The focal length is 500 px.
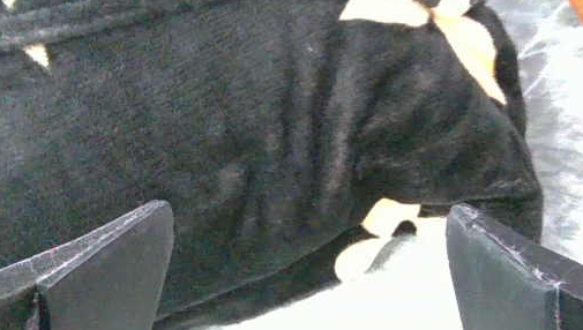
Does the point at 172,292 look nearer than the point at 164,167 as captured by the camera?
No

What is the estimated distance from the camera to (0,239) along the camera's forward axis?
24.2cm

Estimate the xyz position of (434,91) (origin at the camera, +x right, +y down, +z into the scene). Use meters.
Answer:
(0.072, -0.037, 0.246)

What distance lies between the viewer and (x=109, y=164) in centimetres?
23.0

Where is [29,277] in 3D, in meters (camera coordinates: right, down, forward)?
(-0.046, 0.020, 0.092)

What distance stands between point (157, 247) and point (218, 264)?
0.130 metres

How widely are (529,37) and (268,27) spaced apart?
0.742ft

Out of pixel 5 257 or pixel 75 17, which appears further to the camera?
pixel 5 257

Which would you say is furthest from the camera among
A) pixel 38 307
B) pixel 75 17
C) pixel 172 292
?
pixel 172 292

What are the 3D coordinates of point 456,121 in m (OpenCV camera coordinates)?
(0.086, -0.022, 0.253)

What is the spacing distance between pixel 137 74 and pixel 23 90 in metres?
0.049

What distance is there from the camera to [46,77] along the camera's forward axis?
8.64 inches

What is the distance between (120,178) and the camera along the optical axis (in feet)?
0.761

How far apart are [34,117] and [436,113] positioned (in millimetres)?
186

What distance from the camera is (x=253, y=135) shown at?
228mm

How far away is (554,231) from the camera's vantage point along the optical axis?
1.045 ft

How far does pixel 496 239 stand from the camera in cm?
10.7

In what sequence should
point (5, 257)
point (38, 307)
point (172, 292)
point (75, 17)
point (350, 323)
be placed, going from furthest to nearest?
1. point (350, 323)
2. point (172, 292)
3. point (5, 257)
4. point (75, 17)
5. point (38, 307)

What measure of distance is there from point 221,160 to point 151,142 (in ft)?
0.102

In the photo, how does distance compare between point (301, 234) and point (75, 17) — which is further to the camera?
point (301, 234)

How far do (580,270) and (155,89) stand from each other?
18.1cm

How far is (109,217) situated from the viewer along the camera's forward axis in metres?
0.239

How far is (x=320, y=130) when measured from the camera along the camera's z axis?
234 mm
